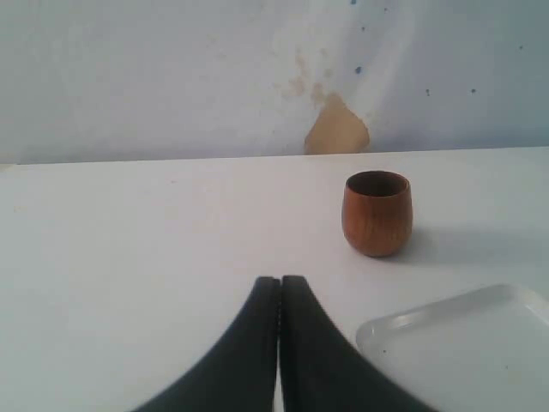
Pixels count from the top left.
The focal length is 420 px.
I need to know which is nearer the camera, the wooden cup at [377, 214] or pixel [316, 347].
Pixel [316, 347].
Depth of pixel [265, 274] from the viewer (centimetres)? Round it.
39 centimetres.
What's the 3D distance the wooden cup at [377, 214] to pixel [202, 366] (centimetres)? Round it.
36 centimetres.
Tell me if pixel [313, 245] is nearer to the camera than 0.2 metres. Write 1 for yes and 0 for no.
0
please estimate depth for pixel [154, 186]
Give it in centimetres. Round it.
63 centimetres.
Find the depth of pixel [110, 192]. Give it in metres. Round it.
0.62 metres.
